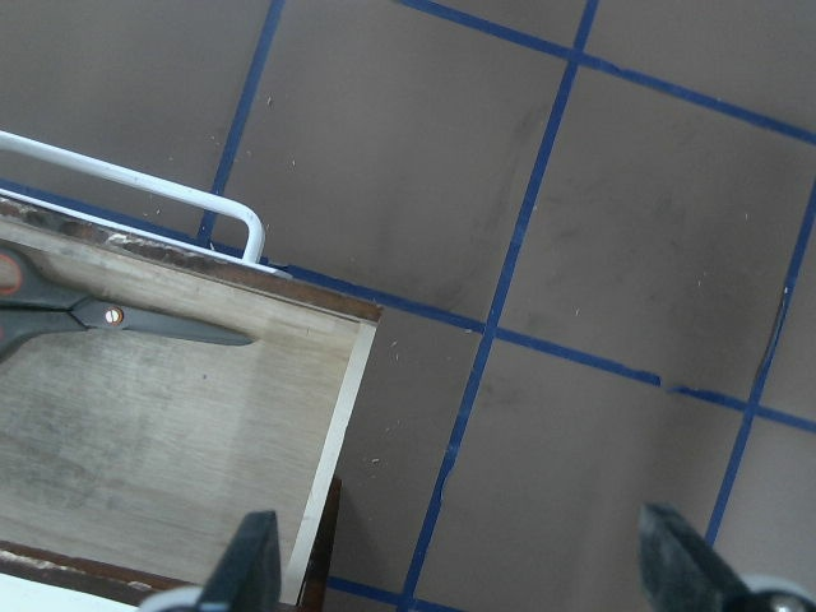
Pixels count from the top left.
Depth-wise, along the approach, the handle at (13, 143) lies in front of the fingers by 17 cm.
